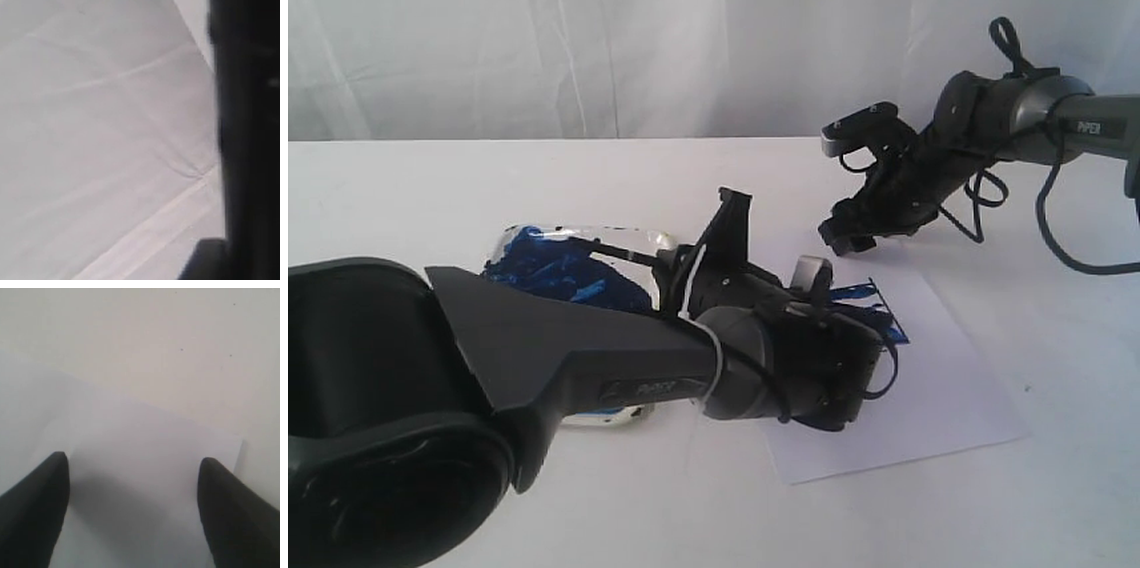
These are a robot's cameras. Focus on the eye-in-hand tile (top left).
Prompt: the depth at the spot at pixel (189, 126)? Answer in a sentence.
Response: The camera sees the spot at pixel (189, 126) at a depth of 28 inches.

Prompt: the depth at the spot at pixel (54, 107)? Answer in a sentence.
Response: The camera sees the spot at pixel (54, 107) at a depth of 25 inches.

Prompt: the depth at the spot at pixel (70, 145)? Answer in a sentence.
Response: The camera sees the spot at pixel (70, 145) at a depth of 26 inches.

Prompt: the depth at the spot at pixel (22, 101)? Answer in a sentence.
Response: The camera sees the spot at pixel (22, 101) at a depth of 24 inches.

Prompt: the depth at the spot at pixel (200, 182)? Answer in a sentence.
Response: The camera sees the spot at pixel (200, 182) at a depth of 30 inches.

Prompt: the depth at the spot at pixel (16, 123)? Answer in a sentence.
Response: The camera sees the spot at pixel (16, 123) at a depth of 24 inches.

